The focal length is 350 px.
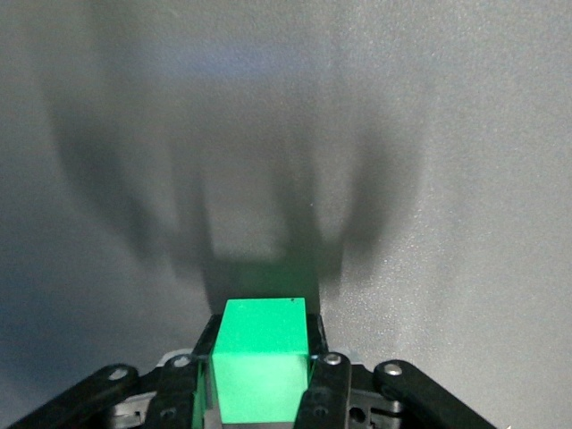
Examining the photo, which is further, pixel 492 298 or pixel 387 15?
pixel 492 298

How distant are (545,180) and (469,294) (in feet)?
0.172

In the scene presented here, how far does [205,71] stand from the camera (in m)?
0.121

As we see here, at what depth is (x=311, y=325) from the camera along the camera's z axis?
0.146 m

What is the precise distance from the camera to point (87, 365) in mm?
185

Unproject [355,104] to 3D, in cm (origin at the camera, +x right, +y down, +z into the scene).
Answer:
(2.3, -4.0, 12.0)

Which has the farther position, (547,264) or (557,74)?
(547,264)

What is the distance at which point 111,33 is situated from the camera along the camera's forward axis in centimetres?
12.0

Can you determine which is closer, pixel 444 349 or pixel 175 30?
pixel 175 30

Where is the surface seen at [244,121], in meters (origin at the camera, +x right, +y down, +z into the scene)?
(-0.016, -0.035, 0.126)

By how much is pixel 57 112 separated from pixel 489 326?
19.7 cm

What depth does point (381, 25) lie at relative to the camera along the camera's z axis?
0.110 m

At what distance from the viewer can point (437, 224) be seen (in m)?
0.133

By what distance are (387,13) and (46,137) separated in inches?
5.33

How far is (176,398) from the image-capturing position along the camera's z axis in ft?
0.300

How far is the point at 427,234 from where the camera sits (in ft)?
0.444

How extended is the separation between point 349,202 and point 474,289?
0.065 m
